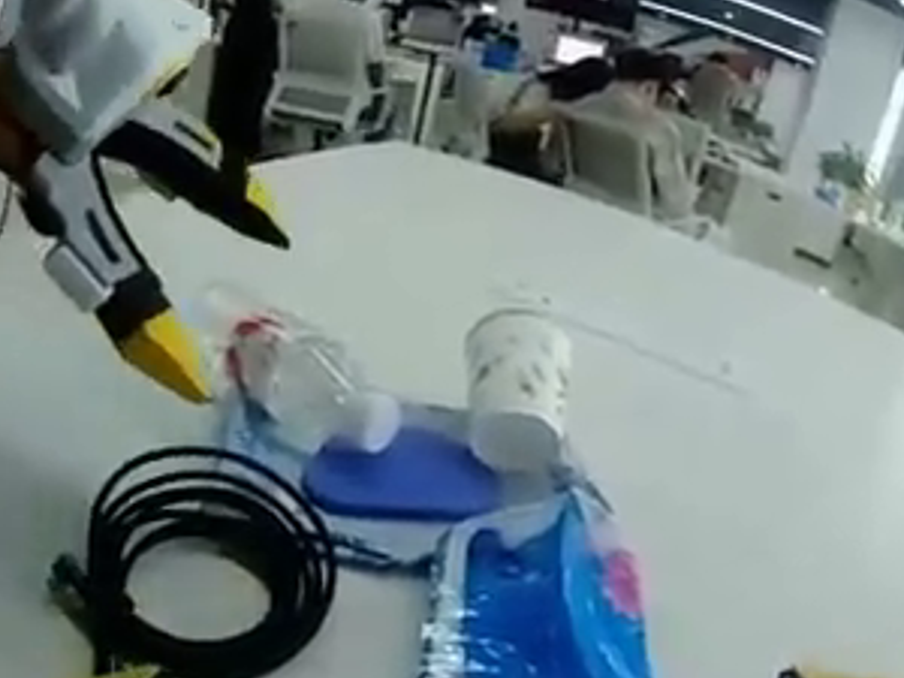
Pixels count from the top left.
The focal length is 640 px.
The real-world width of the cup is close to 5.6 centimeters.
From where the picture was taken, the packet is about 26.3 centimeters away.
Looking through the camera, the bottle is about 35.3 centimeters away.
Taking its longest dimension, the cup measures about 10.4 centimeters.
